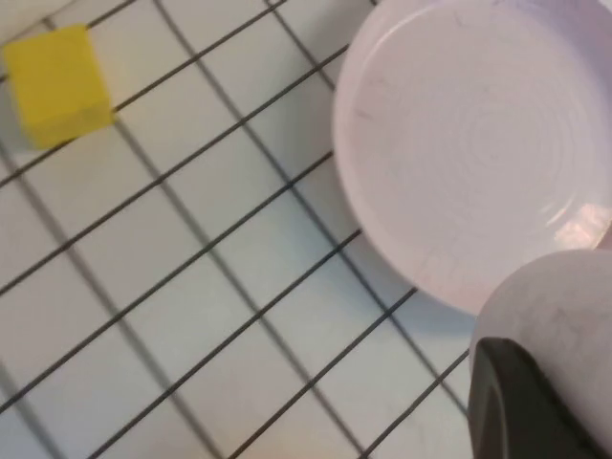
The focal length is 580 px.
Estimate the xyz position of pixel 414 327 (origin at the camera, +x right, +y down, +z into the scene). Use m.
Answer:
(0.061, 0.053, 0.334)

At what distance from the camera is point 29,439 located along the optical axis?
28.1 cm

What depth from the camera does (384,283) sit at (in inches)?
13.19

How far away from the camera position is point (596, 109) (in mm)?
354

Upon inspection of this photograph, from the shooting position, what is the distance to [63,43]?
0.971 ft

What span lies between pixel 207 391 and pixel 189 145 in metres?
0.136

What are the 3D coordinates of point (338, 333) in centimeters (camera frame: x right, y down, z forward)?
(1.7, 5.4, 32.2)

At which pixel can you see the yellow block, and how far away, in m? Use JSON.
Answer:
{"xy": [56, 85], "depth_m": 0.291}

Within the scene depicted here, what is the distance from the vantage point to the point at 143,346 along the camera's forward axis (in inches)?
11.84

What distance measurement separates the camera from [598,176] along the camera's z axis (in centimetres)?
34.8

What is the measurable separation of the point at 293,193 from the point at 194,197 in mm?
56

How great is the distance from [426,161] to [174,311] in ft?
0.531

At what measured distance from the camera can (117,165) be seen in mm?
320

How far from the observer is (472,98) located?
1.132 feet
